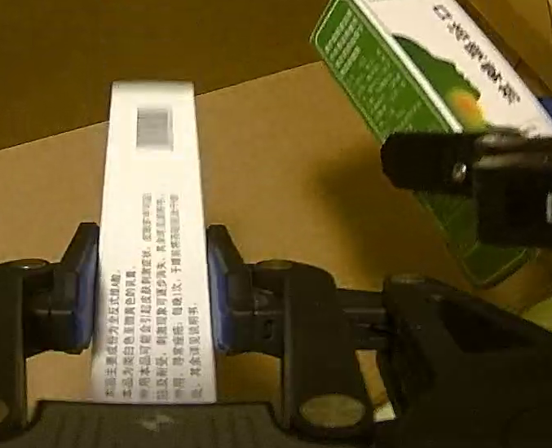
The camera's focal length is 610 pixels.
In this image, the depth of the spot at (139, 127) is roughly 16 centimeters.
The spot at (87, 115) is at a depth of 33 centimeters.
Comparing how far the spot at (483, 269) and the spot at (328, 248) are from the camera, the farther is the spot at (328, 248).
The spot at (146, 416) and the spot at (483, 269) sit about 14 centimeters from each other.
The distance from the camera to the spot at (146, 416) is 7 centimeters.
The spot at (141, 340) has a depth from the camera of 12 centimeters.
The camera depth at the spot at (142, 279) is 13 centimeters.
